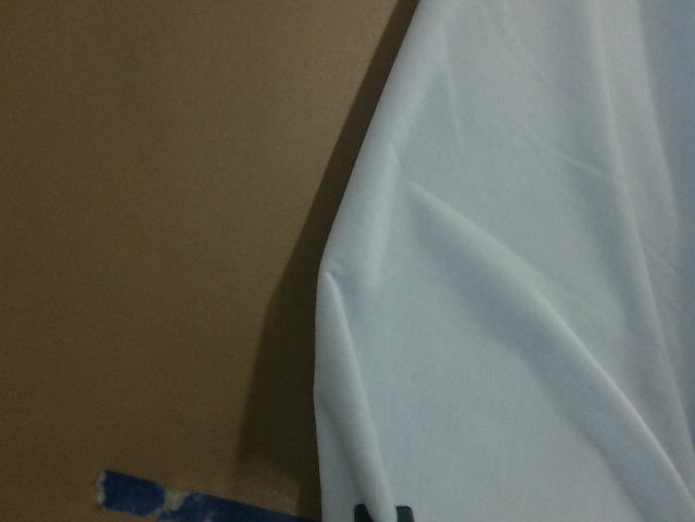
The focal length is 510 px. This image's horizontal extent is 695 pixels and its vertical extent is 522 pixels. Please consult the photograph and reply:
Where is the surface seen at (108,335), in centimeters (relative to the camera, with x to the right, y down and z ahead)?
(-7.0, 2.1, 14.8)

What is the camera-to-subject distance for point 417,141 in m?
0.20

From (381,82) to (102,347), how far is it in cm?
13.5

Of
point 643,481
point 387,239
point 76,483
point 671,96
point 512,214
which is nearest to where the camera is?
point 76,483

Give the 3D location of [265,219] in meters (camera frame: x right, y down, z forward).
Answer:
(-0.028, -0.015, 0.171)

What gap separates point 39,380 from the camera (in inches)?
5.48

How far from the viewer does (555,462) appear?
0.22 meters

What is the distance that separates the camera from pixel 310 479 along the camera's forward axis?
17.2 centimetres

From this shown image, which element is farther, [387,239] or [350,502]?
[387,239]

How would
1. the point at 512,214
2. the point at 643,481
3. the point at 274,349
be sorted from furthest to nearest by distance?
the point at 643,481
the point at 512,214
the point at 274,349

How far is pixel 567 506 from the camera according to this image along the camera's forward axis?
224mm

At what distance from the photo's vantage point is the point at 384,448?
0.608ft

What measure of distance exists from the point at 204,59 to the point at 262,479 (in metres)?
0.14

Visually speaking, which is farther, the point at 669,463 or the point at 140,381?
the point at 669,463

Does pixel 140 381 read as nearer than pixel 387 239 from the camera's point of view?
Yes

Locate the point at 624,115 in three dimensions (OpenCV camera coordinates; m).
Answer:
(0.142, -0.076, 0.258)

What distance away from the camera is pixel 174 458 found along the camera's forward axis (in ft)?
0.50

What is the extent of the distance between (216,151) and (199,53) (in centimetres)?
3.2

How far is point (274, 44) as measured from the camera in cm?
17.6

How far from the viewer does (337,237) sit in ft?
0.59

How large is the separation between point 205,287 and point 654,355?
0.23m

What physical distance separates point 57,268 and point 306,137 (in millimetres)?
90

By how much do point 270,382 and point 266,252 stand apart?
0.04 metres
